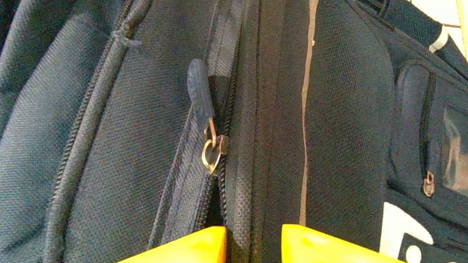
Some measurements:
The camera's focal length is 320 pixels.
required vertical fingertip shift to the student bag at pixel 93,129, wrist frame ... 2.3 cm up
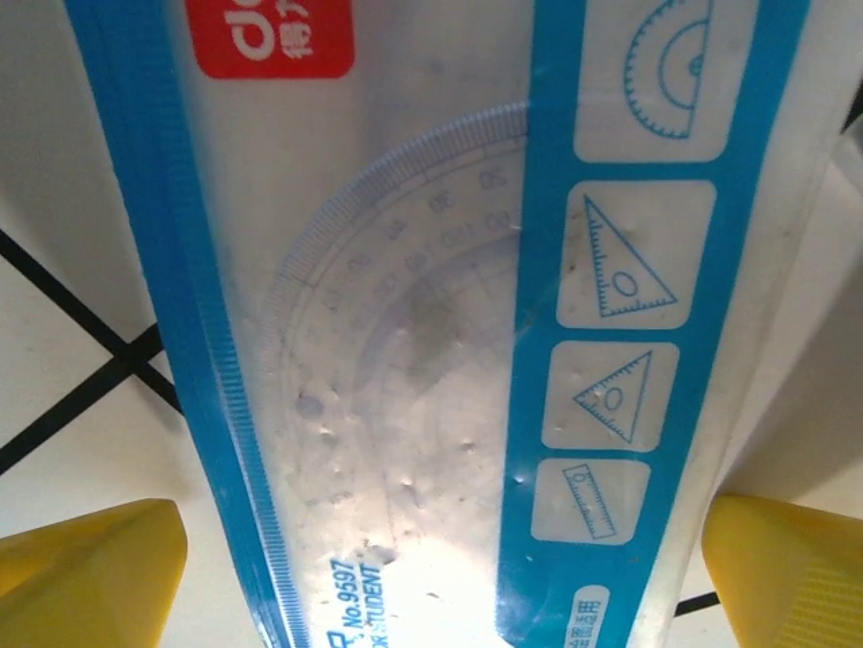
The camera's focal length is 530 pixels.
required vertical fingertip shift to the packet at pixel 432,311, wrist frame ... 4.3 cm up
